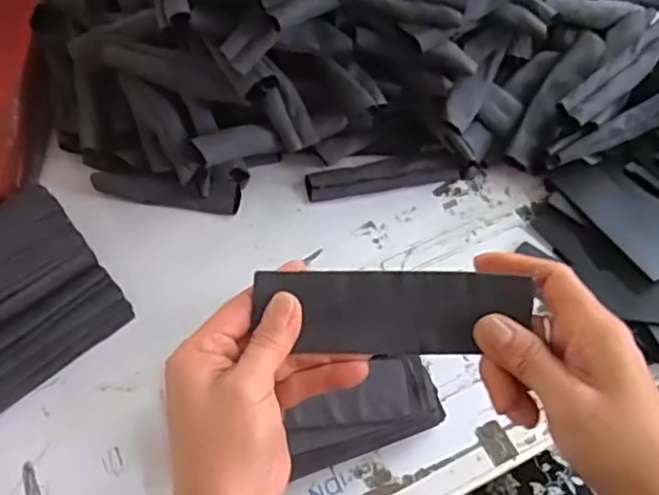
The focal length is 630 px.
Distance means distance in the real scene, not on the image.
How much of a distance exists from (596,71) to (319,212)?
0.997 feet

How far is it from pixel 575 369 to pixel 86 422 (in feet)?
1.33

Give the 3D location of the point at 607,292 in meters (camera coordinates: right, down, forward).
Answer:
(0.247, 0.040, 0.561)

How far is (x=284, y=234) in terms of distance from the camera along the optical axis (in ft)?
2.02

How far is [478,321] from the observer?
0.33 metres

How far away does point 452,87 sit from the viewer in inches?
23.10

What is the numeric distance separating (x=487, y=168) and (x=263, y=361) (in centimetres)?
39.7

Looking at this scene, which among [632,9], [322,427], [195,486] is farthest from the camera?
[632,9]

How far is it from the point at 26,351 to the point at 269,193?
0.876 feet

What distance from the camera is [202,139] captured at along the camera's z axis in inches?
23.09

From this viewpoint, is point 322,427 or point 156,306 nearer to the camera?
point 322,427

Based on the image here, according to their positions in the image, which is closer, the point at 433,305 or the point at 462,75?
the point at 433,305

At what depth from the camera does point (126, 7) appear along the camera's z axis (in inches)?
25.56

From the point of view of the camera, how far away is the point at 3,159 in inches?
24.62

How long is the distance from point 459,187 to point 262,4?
260mm

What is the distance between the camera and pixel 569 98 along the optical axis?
0.60 metres

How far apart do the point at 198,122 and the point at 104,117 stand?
0.11 metres

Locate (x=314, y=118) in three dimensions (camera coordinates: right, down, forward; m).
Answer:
(-0.015, -0.128, 0.624)

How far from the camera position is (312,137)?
0.61m

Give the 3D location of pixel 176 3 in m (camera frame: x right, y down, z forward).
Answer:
(-0.135, -0.216, 0.557)

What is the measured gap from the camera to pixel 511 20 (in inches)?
23.30

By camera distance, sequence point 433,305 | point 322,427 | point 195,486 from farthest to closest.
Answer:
point 322,427
point 433,305
point 195,486

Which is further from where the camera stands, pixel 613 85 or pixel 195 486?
pixel 613 85
